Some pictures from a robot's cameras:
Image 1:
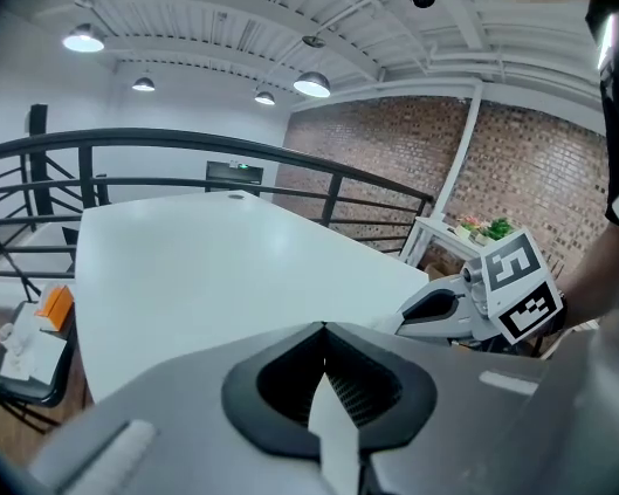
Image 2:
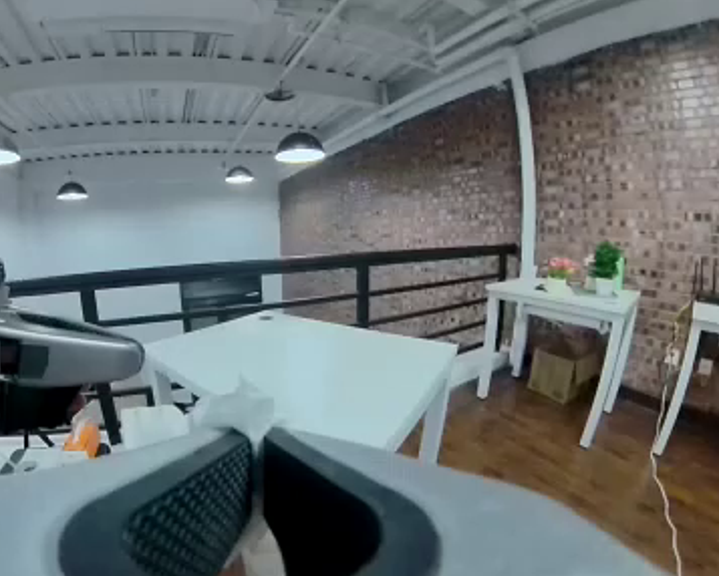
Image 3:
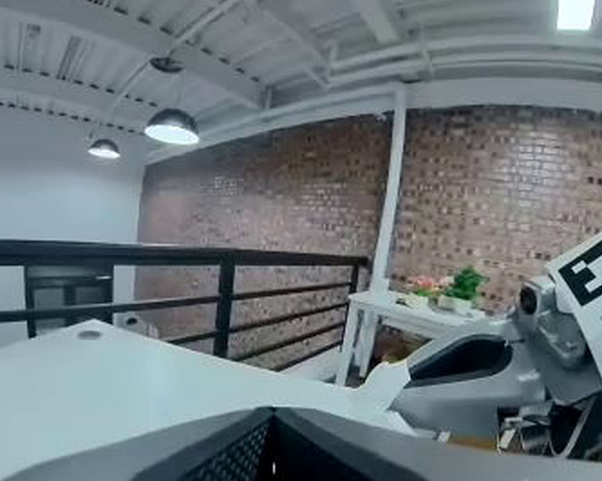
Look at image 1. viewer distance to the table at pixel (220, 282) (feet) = 1
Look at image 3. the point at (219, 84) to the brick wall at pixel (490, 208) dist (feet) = 10
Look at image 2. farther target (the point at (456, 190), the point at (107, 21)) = point at (456, 190)
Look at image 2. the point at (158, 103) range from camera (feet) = 10
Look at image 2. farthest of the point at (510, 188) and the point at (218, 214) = point at (218, 214)
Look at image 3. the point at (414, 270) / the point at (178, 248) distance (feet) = 6
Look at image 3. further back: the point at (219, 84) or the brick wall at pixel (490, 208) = point at (219, 84)
